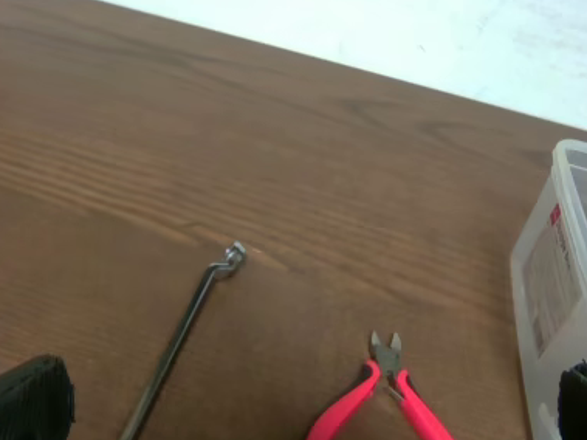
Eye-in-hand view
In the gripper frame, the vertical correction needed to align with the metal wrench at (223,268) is 3.9in down.
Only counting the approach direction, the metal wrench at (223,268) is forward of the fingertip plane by 7.7in.
